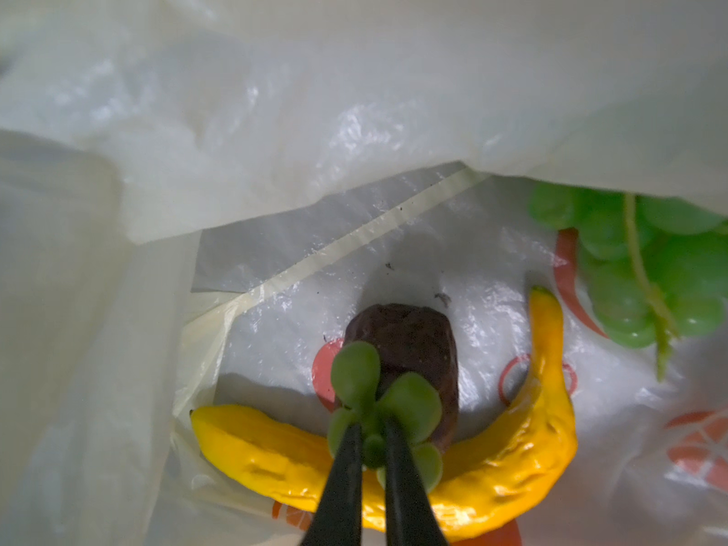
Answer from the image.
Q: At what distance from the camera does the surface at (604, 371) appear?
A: Depth: 0.137 m.
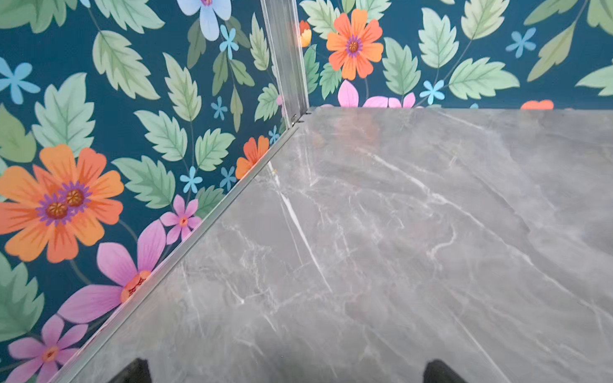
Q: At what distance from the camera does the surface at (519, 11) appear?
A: Depth: 0.349 m.
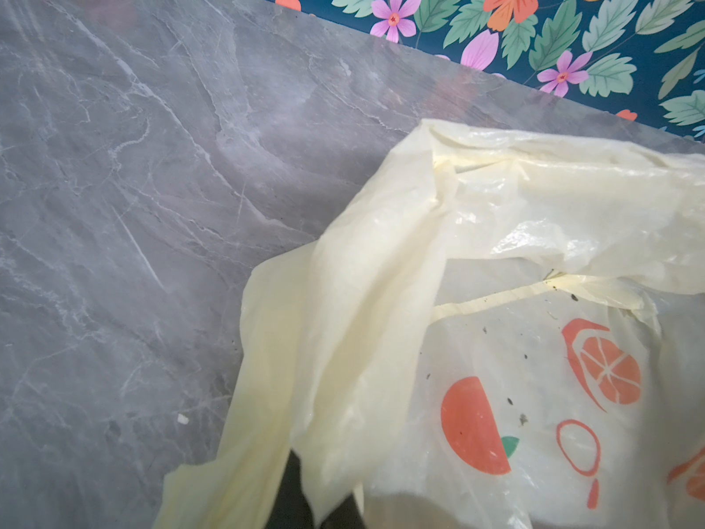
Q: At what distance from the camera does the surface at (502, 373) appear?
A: Depth: 0.209 m.
